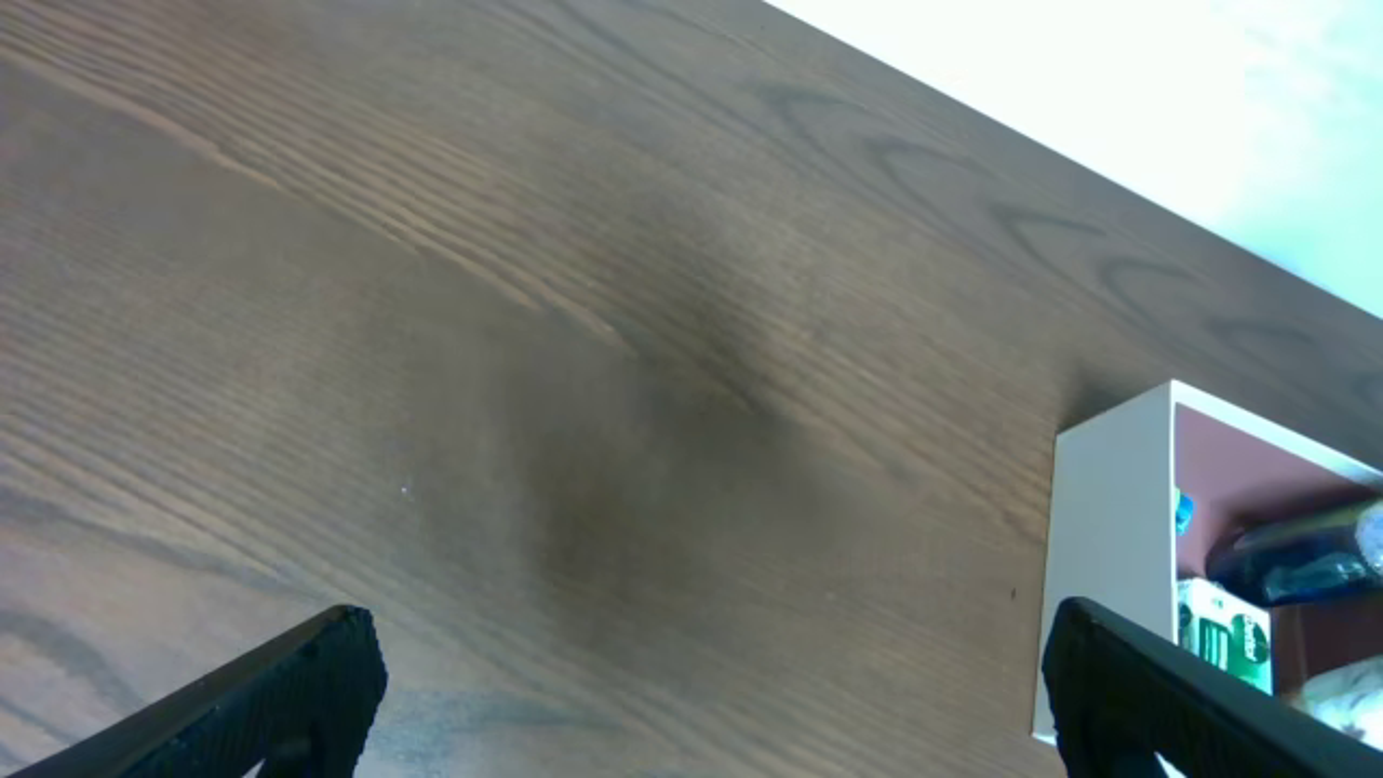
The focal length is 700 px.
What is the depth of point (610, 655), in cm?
33.9
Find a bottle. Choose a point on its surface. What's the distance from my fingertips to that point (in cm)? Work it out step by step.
Where the fingertips would meet: at (690, 638), depth ≈ 9.5 cm
Bottle: at (1304, 560), depth ≈ 39.9 cm
Ahead = object depth - fingertip depth = 39.9 - 9.5 = 30.4 cm
Right of the fingertips ≈ 35.0 cm
Down from the fingertips ≈ 6.4 cm
Total distance = √(ahead² + right² + down²) = √(30.4² + 35.0² + 6.4²) = 46.8 cm
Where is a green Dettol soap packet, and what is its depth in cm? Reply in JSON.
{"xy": [1222, 625], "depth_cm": 39.7}
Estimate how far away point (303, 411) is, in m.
0.347
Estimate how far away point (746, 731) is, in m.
0.341
